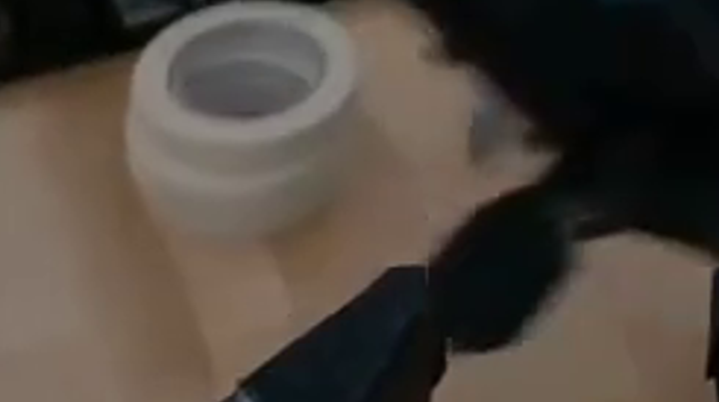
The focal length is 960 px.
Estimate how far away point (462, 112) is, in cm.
55.6
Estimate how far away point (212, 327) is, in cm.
44.5
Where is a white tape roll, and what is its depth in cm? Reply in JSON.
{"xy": [245, 83], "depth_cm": 52.0}
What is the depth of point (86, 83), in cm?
56.0
